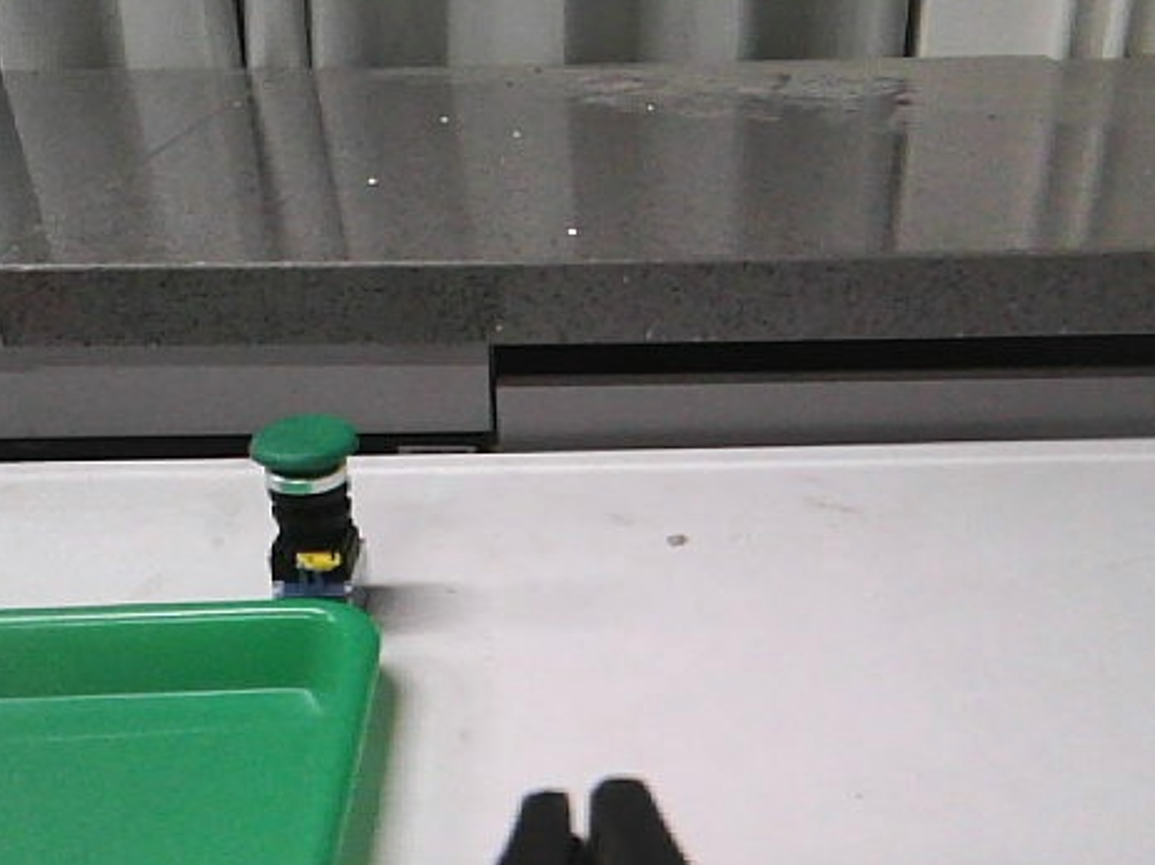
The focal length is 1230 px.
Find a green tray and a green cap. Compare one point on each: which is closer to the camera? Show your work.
Green tray: at (66, 821), depth ~ 37.1 cm
Green cap: at (298, 447), depth ~ 42.9 cm
Comparison: 37.1 < 42.9
Closer: green tray
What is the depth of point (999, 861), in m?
0.355
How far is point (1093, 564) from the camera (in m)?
0.500
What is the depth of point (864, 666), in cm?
44.0
